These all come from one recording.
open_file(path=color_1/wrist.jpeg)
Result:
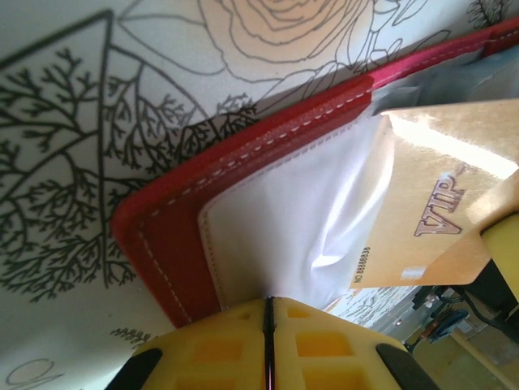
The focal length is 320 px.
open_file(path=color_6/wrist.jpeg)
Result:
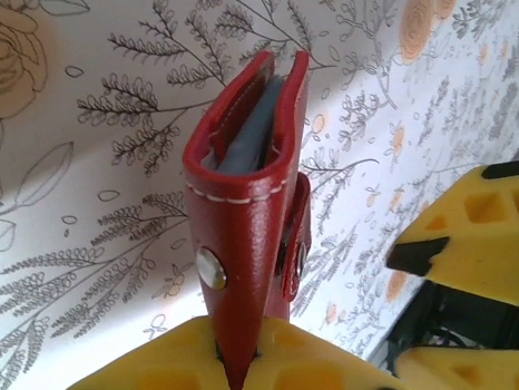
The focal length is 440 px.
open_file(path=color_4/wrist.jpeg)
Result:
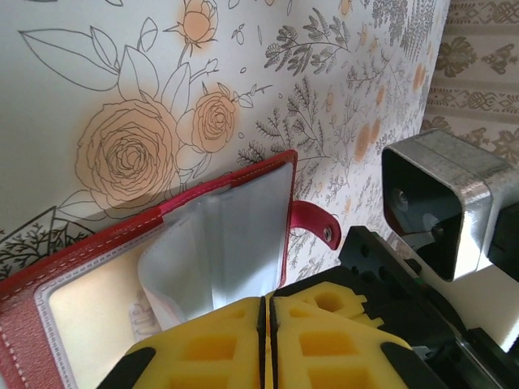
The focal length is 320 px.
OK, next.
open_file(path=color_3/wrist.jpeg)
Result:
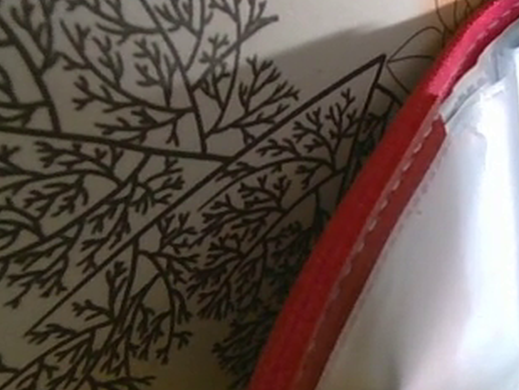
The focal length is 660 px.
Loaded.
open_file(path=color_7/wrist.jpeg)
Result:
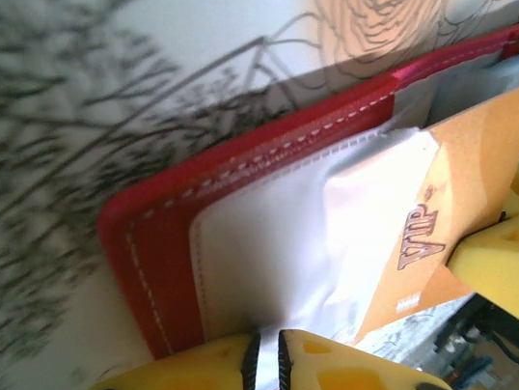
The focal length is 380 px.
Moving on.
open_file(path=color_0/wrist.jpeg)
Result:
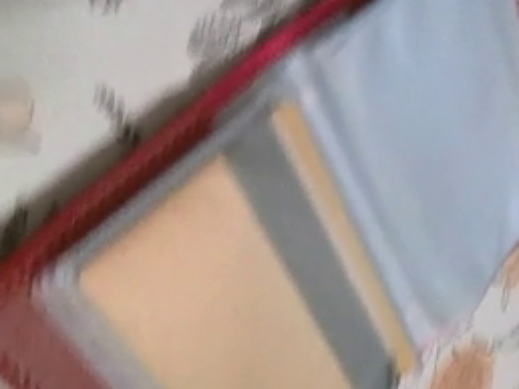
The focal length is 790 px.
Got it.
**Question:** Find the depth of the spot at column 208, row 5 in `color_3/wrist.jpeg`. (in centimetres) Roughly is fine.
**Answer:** 6 cm.

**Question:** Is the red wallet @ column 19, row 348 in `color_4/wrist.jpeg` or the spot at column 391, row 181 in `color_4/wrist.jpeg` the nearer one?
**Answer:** The red wallet @ column 19, row 348 in `color_4/wrist.jpeg`.

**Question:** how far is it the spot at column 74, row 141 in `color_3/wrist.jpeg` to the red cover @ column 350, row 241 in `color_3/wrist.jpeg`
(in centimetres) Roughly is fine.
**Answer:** 3 cm.

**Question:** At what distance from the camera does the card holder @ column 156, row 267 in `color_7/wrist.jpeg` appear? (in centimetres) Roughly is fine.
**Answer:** 6 cm.

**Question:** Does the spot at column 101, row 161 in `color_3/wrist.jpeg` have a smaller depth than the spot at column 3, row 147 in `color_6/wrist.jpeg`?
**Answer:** Yes.

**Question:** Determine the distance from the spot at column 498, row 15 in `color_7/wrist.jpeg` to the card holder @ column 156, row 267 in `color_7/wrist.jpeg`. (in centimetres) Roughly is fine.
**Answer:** 10 cm.

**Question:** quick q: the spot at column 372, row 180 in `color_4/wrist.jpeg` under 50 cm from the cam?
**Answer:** Yes.

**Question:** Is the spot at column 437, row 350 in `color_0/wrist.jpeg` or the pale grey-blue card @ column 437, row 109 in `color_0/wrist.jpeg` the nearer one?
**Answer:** The pale grey-blue card @ column 437, row 109 in `color_0/wrist.jpeg`.

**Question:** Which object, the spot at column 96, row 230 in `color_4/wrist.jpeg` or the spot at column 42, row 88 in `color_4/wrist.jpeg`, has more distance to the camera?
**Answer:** The spot at column 96, row 230 in `color_4/wrist.jpeg`.

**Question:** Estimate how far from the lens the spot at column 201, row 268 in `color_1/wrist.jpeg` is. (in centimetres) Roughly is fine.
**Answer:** 7 cm.

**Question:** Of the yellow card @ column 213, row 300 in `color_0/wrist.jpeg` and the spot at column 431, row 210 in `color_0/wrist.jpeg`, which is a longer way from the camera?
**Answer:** The spot at column 431, row 210 in `color_0/wrist.jpeg`.

